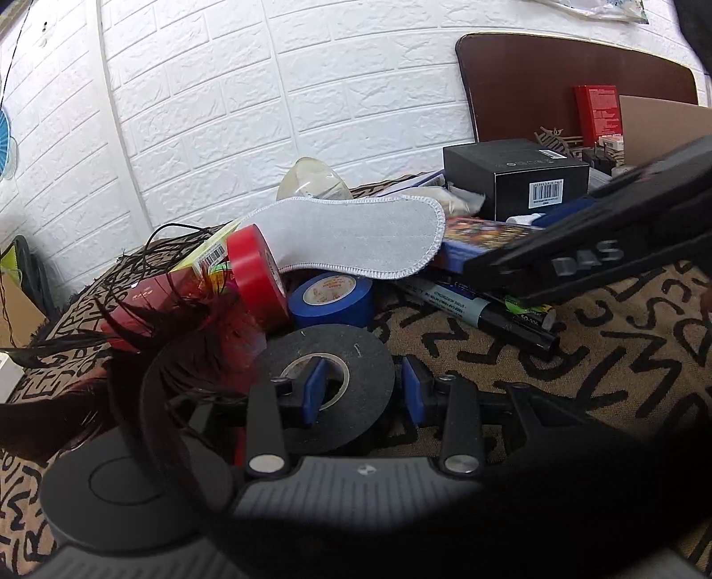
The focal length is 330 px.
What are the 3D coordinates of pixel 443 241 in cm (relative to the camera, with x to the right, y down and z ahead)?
(4.4, -2.7, 18.3)

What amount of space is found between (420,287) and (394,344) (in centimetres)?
4.2

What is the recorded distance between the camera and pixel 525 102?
0.507 meters

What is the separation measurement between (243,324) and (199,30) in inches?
21.83

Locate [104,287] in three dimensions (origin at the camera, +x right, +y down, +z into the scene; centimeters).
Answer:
(-40.3, -0.4, 39.9)

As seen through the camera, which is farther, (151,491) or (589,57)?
(589,57)

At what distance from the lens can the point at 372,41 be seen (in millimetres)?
450

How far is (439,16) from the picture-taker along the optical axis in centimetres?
43.5

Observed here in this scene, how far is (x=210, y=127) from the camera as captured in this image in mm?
479

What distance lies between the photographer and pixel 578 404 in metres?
0.113

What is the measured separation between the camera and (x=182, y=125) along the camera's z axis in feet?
1.531

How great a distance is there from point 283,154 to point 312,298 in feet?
1.339

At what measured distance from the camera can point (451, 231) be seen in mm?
196

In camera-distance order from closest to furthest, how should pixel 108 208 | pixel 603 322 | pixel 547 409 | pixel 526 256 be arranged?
1. pixel 547 409
2. pixel 526 256
3. pixel 603 322
4. pixel 108 208

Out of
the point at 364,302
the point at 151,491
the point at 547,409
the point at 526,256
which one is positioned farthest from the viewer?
the point at 364,302

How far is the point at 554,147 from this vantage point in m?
0.337

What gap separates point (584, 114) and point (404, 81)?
37.9cm

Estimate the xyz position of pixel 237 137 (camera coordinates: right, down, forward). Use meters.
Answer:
(-0.218, -0.258, 0.497)

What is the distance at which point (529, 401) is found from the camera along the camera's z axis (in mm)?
85

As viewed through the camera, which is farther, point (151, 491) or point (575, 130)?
point (575, 130)

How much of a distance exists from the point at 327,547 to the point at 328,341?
123 millimetres

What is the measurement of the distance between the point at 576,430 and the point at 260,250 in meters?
0.175

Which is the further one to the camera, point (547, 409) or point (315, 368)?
point (315, 368)
